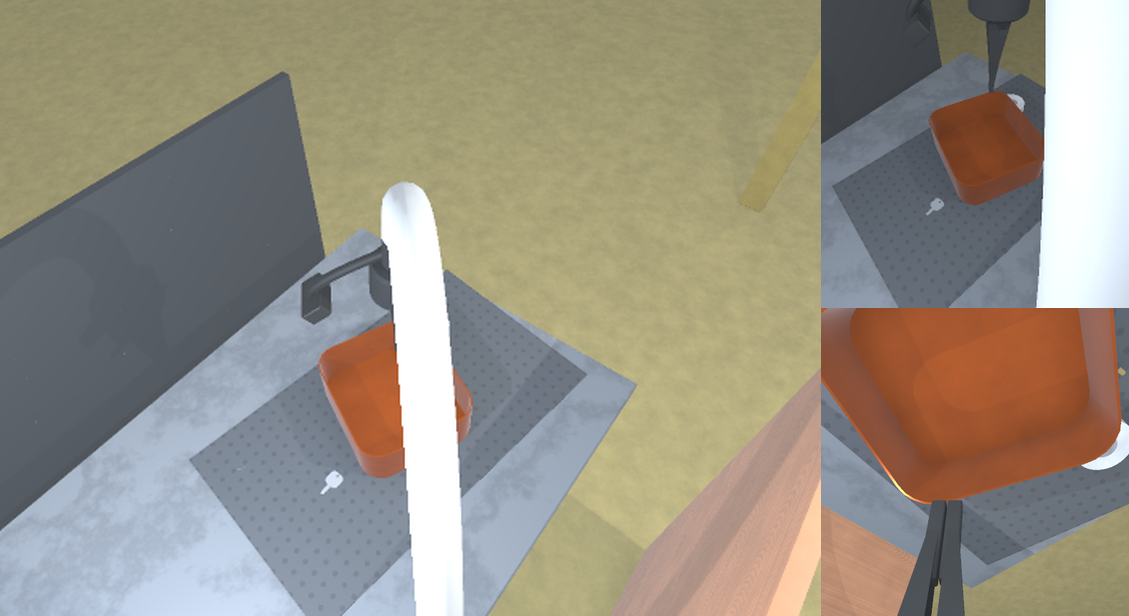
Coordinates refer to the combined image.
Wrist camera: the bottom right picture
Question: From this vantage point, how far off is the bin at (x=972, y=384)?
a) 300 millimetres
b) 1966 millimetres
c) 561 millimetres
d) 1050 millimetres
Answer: a

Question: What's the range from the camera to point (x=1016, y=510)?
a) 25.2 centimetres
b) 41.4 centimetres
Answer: b

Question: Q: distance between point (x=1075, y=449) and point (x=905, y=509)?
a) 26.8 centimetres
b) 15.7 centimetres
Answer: a

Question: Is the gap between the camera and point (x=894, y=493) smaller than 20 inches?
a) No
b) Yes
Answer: b

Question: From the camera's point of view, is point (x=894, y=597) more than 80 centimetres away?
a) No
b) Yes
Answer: a

